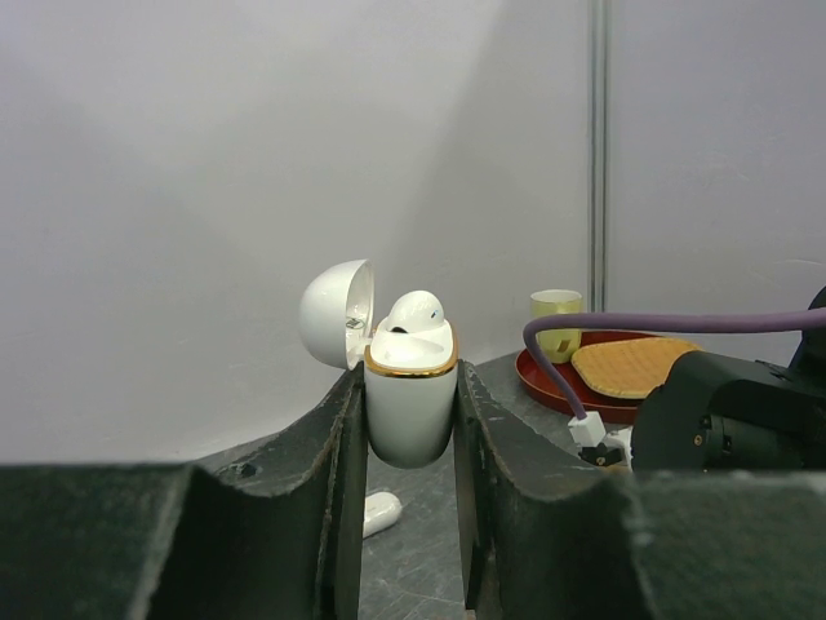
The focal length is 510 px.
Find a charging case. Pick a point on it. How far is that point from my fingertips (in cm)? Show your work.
Where the fingertips would meet: at (414, 375), depth ≈ 14.9 cm
Charging case: at (408, 367), depth ≈ 11.2 cm
Forward = object depth − fingertip depth = 11.2 − 14.9 = -3.7 cm
Right of the fingertips ≈ -0.1 cm
Down from the fingertips ≈ -0.6 cm
Total distance = √(forward² + right² + down²) = √((-3.7)² + (-0.1)² + (-0.6)²) = 3.7 cm
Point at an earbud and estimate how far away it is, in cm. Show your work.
Location: (417, 310)
Edges: (387, 316), (442, 307)
Span in pixels = √((442 − 387)² + (316 − 307)²) = 56 px
Physical span ≈ 1.6 cm
Depth = focal length × physical span / span in pixels = 510 × 1.6 / 56 = 14.6 cm
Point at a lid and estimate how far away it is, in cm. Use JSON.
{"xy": [337, 302], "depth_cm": 11.4}
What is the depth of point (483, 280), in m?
0.905
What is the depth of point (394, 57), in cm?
73.6
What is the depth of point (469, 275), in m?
0.885
